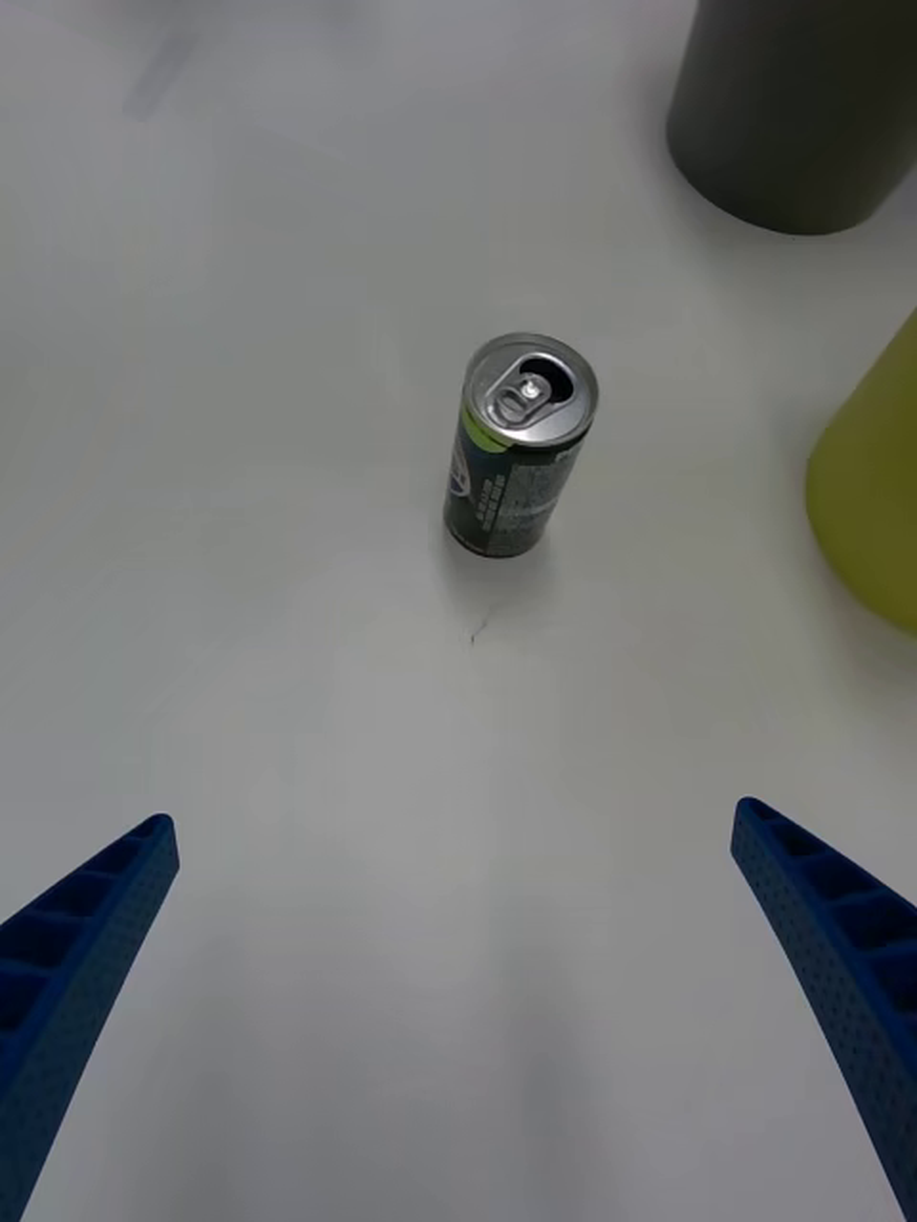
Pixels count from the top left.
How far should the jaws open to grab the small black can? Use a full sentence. For the small black can, the width is 47 mm.
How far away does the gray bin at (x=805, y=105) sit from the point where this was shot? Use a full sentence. The depth of the gray bin at (x=805, y=105) is 401 mm.
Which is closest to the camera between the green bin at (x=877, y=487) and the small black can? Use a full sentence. Of the green bin at (x=877, y=487) and the small black can, the one in front from the camera's view is the small black can.
